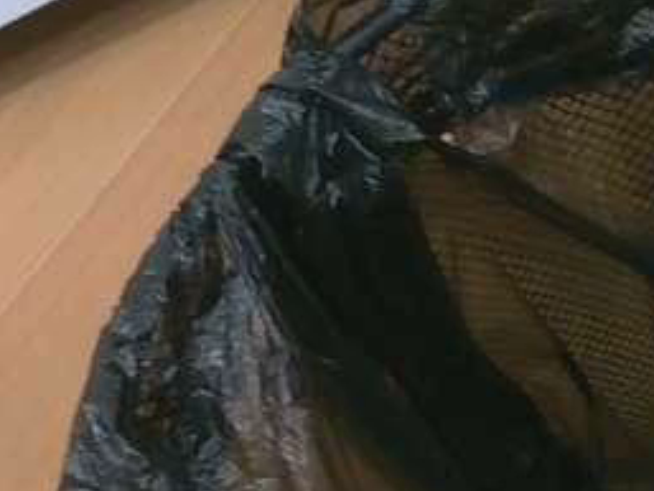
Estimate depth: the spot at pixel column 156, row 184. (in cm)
63.0cm
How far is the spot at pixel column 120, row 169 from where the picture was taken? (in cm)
65.2cm
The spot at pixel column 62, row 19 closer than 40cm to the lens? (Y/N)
N
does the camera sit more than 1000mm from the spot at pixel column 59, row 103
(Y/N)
N
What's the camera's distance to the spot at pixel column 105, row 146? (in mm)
672mm
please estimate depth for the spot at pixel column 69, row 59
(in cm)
74.6cm
